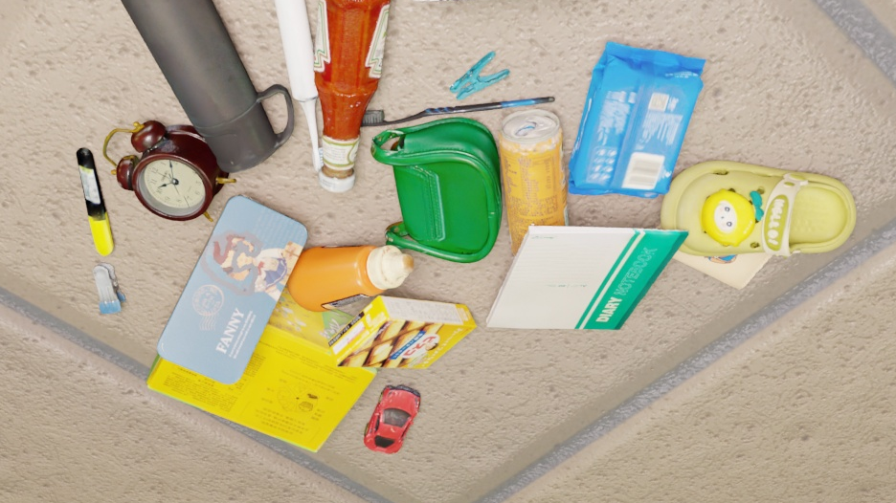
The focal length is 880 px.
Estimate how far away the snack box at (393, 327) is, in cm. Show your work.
Edge pixels: (340, 331), (468, 334)
Physical span ≈ 13.3 cm
Span in pixels = √((468 − 340)² + (334 − 331)²) = 128 px
Depth = focal length × physical span / span in pixels = 880 × 13.3 / 128 = 91.4 cm
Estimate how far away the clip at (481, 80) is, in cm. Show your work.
Edge pixels: (449, 90), (495, 54)
Physical span ≈ 5.2 cm
Span in pixels = √((495 − 449)² + (90 − 54)²) = 58 px
Depth = focal length × physical span / span in pixels = 880 × 5.2 / 58 = 78.9 cm
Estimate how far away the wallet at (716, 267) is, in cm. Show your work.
Edge pixels: (673, 256), (769, 261)
Physical span ≈ 9.6 cm
Span in pixels = √((769 − 673)² + (261 − 256)²) = 96 px
Depth = focal length × physical span / span in pixels = 880 × 9.6 / 96 = 88.0 cm
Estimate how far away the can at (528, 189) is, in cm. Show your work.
Edge pixels: (507, 116), (517, 251)
Physical span ≈ 12.8 cm
Span in pixels = √((517 − 507)² + (251 − 116)²) = 135 px
Depth = focal length × physical span / span in pixels = 880 × 12.8 / 135 = 83.4 cm
